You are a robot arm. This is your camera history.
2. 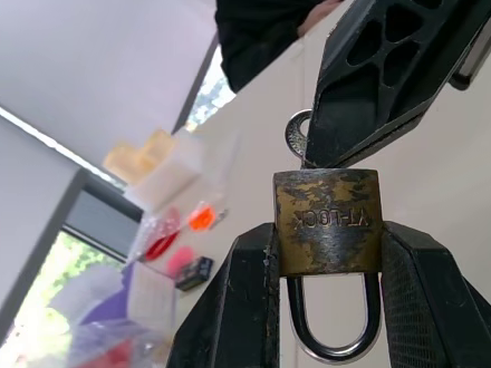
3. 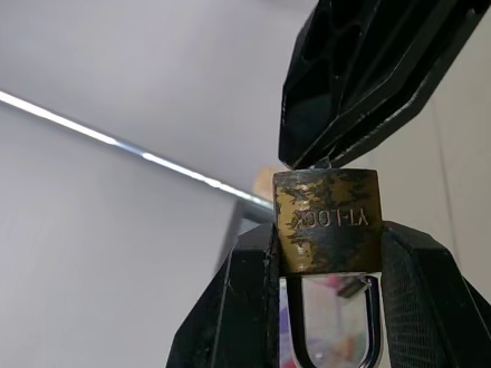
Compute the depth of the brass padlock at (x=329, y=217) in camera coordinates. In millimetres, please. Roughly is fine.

97 mm

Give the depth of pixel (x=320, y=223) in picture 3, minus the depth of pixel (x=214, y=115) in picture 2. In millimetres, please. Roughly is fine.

-718 mm

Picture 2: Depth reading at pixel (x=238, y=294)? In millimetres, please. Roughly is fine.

70 mm

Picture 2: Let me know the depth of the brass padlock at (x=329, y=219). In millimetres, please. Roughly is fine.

99 mm

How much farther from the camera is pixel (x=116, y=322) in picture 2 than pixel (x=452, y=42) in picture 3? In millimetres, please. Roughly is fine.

357 mm

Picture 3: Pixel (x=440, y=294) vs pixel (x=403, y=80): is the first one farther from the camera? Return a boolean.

false

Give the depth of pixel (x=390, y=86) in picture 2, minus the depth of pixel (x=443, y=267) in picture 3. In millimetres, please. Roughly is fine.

29 mm

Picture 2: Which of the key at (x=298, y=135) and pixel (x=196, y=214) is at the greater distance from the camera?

pixel (x=196, y=214)

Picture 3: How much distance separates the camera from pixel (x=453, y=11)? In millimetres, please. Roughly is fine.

87 mm

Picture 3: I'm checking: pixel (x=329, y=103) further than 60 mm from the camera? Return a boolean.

true

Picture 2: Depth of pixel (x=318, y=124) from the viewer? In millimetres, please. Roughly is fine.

105 mm

